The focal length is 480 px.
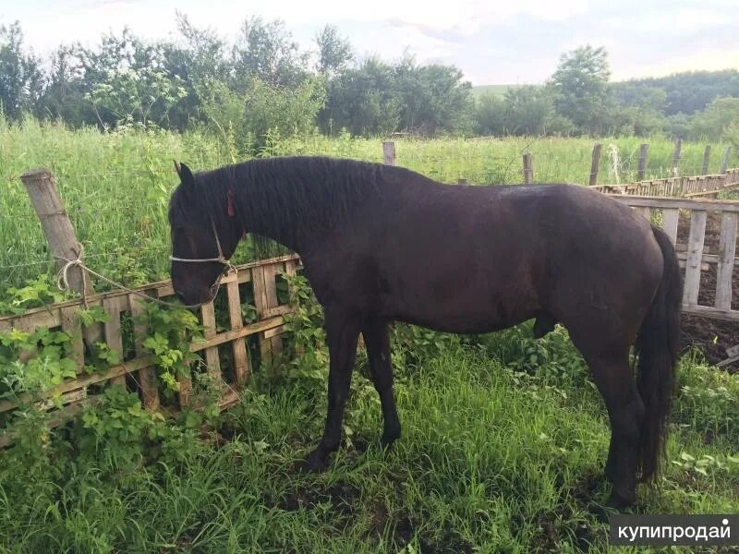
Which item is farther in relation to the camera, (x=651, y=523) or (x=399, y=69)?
(x=399, y=69)

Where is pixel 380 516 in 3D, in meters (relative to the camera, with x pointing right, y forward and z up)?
(0.06, 2.74, -1.37)

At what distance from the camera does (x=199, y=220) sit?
9.88ft

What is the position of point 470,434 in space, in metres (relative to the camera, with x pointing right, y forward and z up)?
(0.70, 3.31, -1.09)

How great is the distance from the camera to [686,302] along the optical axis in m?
5.07

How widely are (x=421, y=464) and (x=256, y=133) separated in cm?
782

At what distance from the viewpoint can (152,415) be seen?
3.04 meters

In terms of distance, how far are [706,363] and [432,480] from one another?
3.16m

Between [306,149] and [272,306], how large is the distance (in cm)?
276

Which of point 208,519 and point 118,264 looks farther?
point 118,264

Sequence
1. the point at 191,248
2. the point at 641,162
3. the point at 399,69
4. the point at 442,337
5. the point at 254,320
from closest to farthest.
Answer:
the point at 191,248 → the point at 254,320 → the point at 442,337 → the point at 641,162 → the point at 399,69

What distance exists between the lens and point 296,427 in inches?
140

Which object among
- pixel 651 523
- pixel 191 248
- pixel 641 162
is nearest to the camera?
pixel 651 523

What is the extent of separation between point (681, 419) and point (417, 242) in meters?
2.69

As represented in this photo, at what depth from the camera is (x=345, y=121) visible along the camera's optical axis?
35.0 metres

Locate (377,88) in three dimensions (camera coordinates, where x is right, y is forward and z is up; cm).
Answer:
(62, 3784, 1489)

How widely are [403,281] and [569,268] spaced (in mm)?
923

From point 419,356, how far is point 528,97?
4367 centimetres

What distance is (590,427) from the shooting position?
3.47 m

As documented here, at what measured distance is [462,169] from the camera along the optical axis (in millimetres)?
8984

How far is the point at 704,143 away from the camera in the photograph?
25219 millimetres

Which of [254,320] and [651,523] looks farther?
[254,320]

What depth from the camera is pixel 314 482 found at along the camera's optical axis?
3.03 metres
